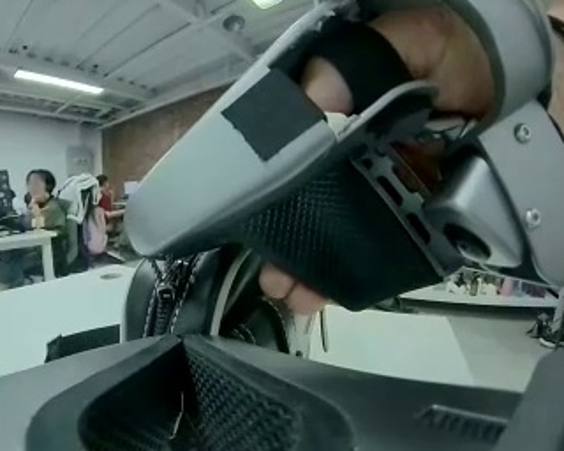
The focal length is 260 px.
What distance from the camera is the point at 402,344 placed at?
356mm

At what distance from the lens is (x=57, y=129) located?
10.420 feet

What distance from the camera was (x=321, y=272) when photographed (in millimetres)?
126

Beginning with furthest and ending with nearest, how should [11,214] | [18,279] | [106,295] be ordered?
[18,279] → [11,214] → [106,295]

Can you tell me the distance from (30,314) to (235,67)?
3624 mm

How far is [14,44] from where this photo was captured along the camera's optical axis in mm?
1487

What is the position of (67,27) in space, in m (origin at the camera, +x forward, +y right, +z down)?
(1.637, -1.948, -2.057)

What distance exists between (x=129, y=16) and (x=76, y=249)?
230.8 cm

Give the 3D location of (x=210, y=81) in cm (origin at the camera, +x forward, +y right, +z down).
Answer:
(329.0, -86.6, -199.2)

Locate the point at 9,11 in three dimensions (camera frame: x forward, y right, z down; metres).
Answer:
(1.072, -2.204, -1.999)

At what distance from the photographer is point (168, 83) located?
3535 millimetres

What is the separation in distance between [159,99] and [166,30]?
1.511m

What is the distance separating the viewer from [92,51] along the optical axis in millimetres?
2186

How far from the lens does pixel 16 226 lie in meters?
1.018

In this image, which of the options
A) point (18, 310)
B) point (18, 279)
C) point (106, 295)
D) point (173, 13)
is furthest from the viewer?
point (173, 13)

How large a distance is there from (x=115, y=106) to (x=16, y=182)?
6.992 ft

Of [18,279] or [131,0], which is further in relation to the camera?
[131,0]

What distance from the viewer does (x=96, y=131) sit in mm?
3881

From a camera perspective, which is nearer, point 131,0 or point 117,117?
point 131,0

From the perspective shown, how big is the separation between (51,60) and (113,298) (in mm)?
3586

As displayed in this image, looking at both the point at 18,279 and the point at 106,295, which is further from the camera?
the point at 18,279

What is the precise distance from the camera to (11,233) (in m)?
0.991

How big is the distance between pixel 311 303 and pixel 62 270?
2.114 m
